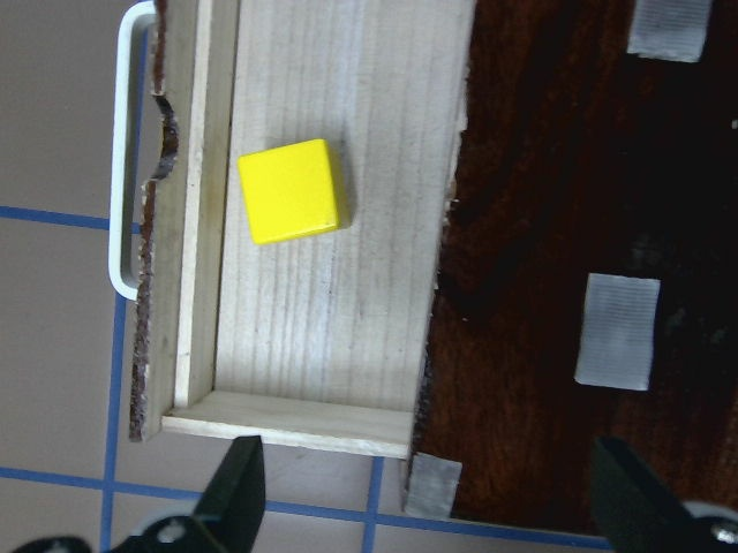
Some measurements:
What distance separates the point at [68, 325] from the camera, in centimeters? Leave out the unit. 47.8
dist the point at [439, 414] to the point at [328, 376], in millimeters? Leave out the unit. 109
